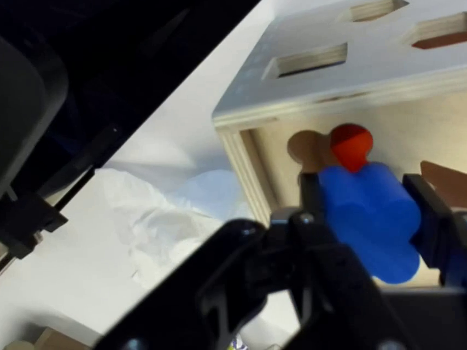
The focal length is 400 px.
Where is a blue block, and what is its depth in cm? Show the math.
Pixel: (377, 223)
Opposite edges: (335, 167), (416, 272)
Apparent size = √((416 - 335)² + (272 - 167)²) = 133 px
Actual size ≈ 5.0 cm
Depth = focal length · actual size / apparent size = 400 · 5.0 / 133 = 15.0 cm
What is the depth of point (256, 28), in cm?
29.5
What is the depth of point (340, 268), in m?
0.094
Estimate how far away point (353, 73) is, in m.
0.164
